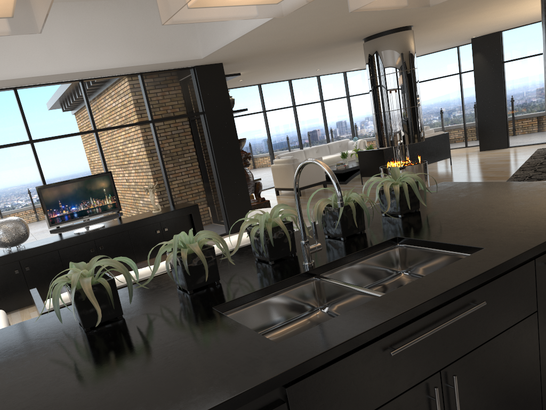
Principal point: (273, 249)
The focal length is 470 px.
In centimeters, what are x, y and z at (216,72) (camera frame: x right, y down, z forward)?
(-91, -284, 753)

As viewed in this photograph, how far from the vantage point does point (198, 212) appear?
6.92m

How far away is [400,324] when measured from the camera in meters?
1.28

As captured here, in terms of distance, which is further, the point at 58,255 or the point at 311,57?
the point at 311,57

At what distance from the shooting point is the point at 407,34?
7.56 metres

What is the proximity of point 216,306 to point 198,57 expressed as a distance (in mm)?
6025

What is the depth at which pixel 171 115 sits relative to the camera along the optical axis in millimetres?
7340

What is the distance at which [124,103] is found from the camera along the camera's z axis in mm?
6952

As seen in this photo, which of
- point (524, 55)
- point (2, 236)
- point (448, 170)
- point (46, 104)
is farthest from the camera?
point (524, 55)

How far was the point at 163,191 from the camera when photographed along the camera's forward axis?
742 cm

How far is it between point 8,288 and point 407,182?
17.4 feet

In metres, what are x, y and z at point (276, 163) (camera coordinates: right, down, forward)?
(0.08, -2.04, 11.06)

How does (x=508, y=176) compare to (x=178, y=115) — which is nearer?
(x=178, y=115)

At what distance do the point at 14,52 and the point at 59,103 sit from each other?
3.17ft

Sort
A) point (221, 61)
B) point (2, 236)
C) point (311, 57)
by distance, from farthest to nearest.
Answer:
point (311, 57) → point (221, 61) → point (2, 236)

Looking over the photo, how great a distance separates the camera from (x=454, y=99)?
13265mm

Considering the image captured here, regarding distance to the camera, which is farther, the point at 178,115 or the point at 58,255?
the point at 178,115

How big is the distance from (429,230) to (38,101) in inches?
241

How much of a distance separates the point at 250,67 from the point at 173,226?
3.80 m

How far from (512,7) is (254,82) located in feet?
19.5

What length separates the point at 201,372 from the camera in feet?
3.86

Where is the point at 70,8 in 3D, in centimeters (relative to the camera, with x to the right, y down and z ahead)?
(-253, -300, 586)

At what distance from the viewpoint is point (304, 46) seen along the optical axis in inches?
298
